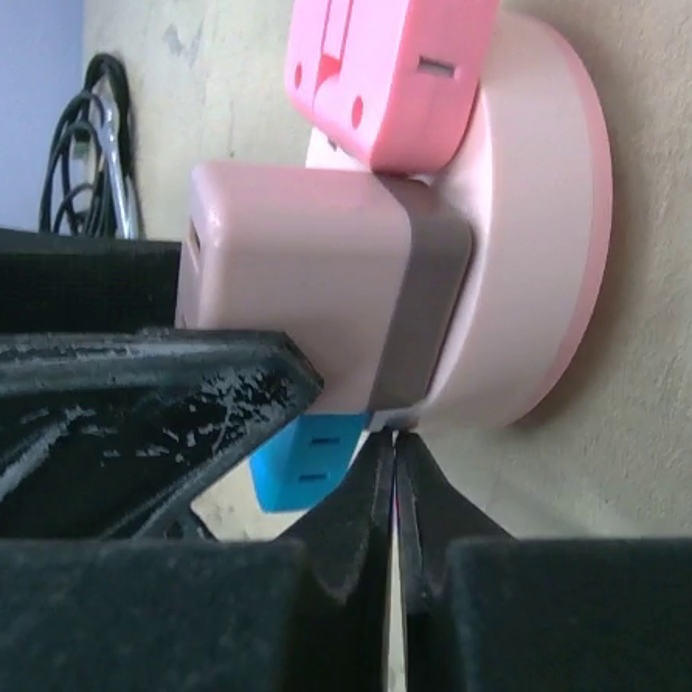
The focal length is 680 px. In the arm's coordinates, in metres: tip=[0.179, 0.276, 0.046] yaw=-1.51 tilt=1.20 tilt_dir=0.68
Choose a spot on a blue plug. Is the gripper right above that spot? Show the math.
Blue plug: pixel (303, 458)
Where the gripper would land: (515, 437)
Offset right in the picture ≈ -0.016 m
Offset up in the picture ≈ -0.003 m
Picture right, in the arm's axes = (cos(yaw), sin(yaw)) = (cos(-1.51), sin(-1.51)) = (0.061, -0.998)
Picture up, in the arm's axes = (-sin(yaw), cos(yaw)) = (0.998, 0.061)
Move = offset right × picture right + offset up × picture up = -0.016 × (0.061, -0.998) + (-0.003) × (0.998, 0.061) = (-0.004, 0.016) m
New position = tip + move = (0.179, 0.276) + (-0.004, 0.016) = (0.175, 0.292) m
Distance to move = √((-0.004)² + 0.016²) = 0.016 m
Lined up (within 0.02 m)? 0.016 < 0.02, so yes
